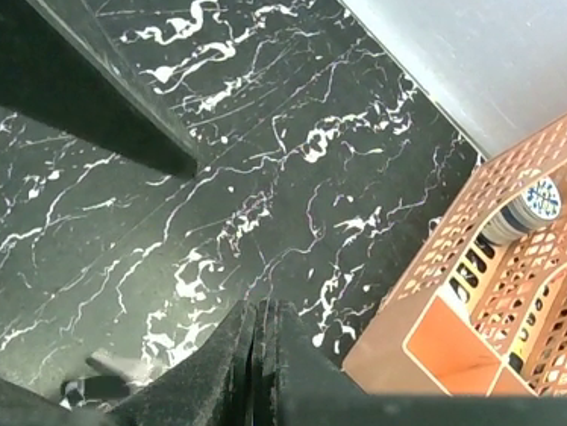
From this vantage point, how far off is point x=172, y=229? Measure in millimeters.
About 488 mm.

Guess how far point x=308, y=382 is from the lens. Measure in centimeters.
8.7 cm or so.

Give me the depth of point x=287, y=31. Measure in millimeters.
The depth is 636 mm.

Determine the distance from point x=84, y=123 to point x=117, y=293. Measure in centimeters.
~28.9 cm

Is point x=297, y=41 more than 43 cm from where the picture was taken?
Yes.

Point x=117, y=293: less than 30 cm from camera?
No.

